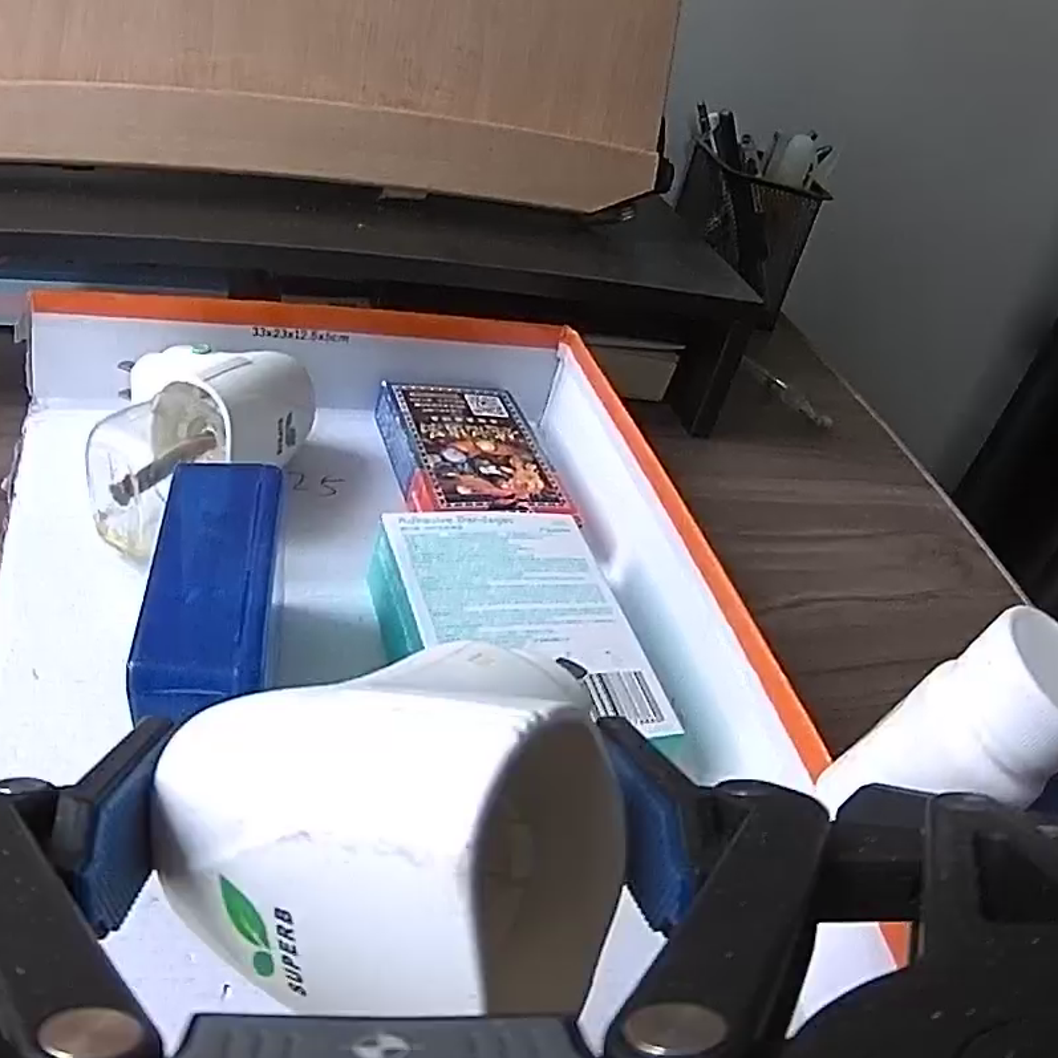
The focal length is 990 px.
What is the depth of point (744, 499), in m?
0.430
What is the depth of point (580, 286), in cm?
40.3
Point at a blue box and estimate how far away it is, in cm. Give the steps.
Position in the image: (203, 639)
Edges: (146, 588), (274, 598)
Span in pixels = sqrt((274 - 146)^2 + (598 - 588)^2) = 128 px
True span: about 3.2 cm
Depth = focal length * true span / span in pixels = 990 * 3.2 / 128 = 24.8 cm
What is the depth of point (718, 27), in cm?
54.4
